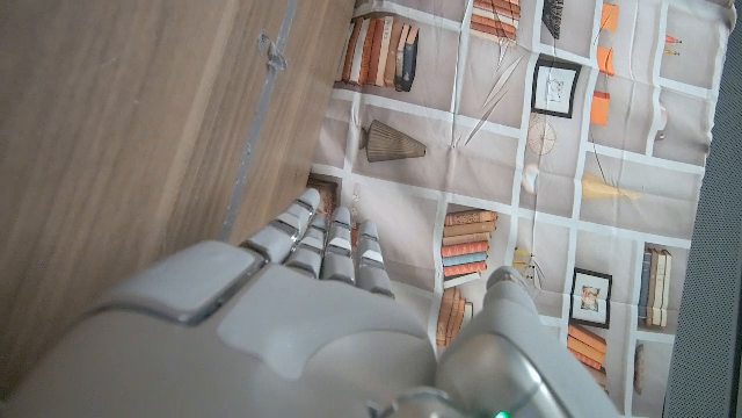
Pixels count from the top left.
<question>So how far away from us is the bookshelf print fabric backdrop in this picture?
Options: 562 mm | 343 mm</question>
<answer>562 mm</answer>
